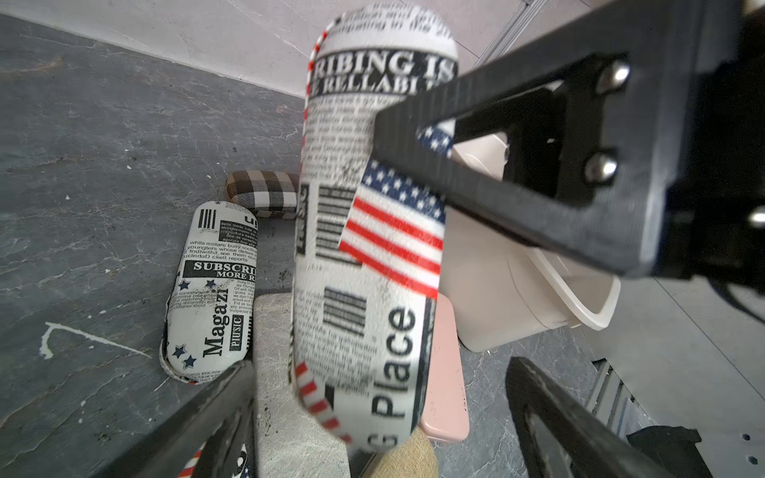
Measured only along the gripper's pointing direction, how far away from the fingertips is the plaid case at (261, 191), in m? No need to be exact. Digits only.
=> 0.24
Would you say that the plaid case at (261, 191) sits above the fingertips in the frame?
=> yes
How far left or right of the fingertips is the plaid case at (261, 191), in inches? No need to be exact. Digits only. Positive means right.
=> -6
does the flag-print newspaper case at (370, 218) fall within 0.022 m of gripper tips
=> no
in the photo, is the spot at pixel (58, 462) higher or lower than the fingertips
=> lower
